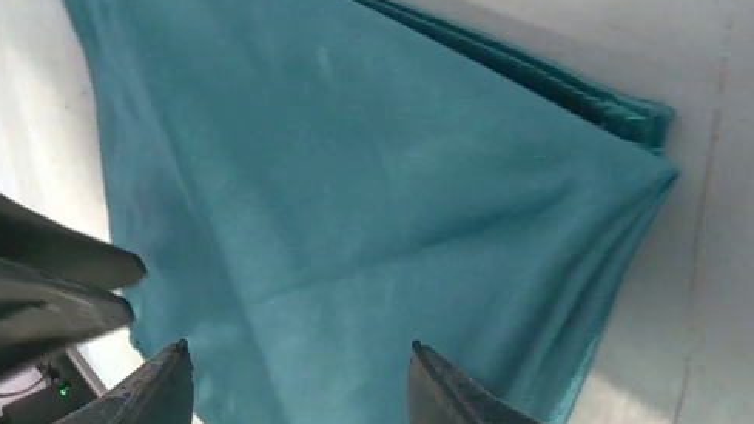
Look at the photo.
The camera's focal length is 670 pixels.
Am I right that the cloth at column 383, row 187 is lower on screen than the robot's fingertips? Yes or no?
no
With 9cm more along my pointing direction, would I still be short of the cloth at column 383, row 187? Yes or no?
no
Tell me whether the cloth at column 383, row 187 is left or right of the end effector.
right
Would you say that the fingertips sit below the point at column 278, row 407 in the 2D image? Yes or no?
no
